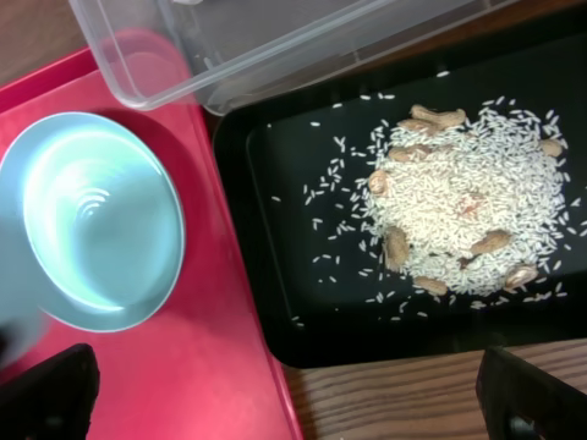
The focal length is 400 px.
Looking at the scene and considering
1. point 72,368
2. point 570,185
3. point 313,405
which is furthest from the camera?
point 313,405

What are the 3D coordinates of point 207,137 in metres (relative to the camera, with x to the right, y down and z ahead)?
(-0.064, -0.061, 0.293)

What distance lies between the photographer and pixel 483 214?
268 mm

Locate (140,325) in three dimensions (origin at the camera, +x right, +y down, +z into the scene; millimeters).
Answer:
(-138, 95, 352)

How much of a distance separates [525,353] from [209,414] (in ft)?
0.862

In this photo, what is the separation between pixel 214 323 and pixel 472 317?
202 millimetres

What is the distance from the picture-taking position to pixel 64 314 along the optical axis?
348mm

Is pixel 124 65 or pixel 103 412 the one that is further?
pixel 103 412

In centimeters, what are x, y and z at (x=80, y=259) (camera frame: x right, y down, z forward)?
(-19.1, 3.5, 35.0)

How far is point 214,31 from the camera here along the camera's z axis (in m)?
0.290

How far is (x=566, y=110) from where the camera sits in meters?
0.248

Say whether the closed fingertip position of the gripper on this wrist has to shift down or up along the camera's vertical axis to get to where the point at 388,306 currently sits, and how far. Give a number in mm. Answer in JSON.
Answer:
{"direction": "down", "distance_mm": 30}

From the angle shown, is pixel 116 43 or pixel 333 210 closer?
pixel 116 43

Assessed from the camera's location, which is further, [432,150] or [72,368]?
[432,150]

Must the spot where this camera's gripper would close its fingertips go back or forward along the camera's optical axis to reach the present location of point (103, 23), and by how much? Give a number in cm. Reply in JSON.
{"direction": "forward", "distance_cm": 11.2}

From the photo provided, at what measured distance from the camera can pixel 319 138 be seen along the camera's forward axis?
28.7 cm

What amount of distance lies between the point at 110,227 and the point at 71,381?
0.278 m

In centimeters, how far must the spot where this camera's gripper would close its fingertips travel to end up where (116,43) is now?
20.0

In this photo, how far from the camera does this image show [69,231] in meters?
0.347

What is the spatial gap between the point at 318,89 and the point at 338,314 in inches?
6.60

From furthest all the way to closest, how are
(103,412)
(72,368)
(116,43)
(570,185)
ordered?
(103,412) > (570,185) > (116,43) > (72,368)

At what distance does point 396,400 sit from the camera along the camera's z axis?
12.35 inches

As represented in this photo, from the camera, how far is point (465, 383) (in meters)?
0.298

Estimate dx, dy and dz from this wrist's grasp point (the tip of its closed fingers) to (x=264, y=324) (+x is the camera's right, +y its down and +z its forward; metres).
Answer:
(-0.020, 0.042, 0.198)

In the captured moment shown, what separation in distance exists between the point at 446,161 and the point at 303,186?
0.100m

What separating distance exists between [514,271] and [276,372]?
19.1 centimetres

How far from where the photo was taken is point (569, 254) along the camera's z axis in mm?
263
